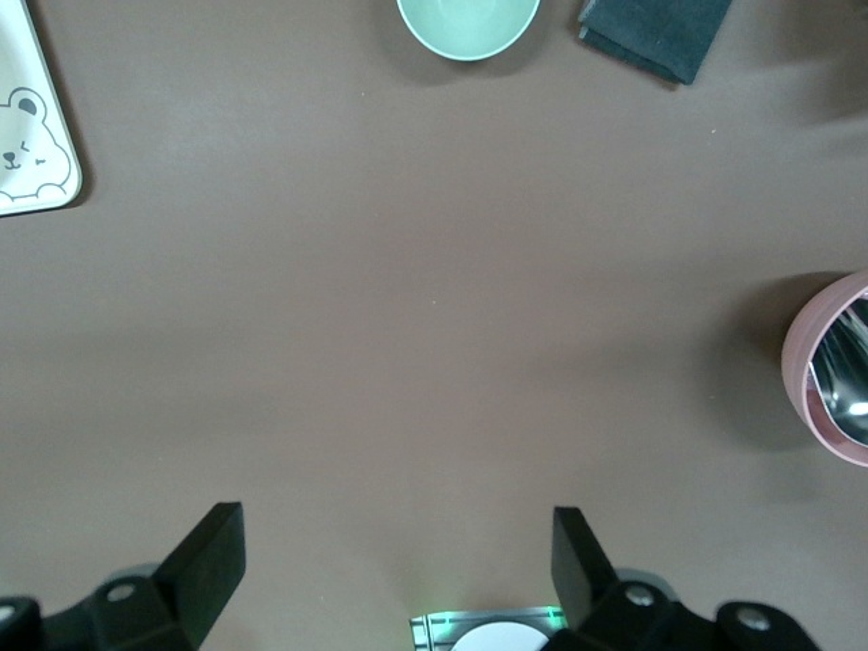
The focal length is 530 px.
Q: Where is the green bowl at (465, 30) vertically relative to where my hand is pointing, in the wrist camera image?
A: 28.7 cm up.
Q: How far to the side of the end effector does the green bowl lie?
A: 3.9 cm to the right.
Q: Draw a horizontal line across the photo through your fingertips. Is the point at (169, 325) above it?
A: Yes.
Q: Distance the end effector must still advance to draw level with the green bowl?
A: Approximately 33.4 cm.
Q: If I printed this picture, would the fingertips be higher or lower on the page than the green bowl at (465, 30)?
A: Lower.
